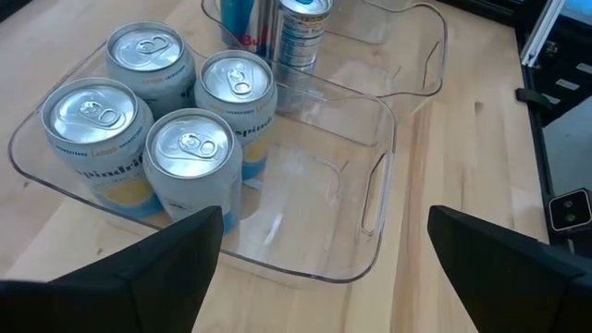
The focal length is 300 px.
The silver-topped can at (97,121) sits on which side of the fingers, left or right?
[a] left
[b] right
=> [a] left
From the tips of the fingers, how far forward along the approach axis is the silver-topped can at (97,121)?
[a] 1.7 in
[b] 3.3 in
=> [b] 3.3 in
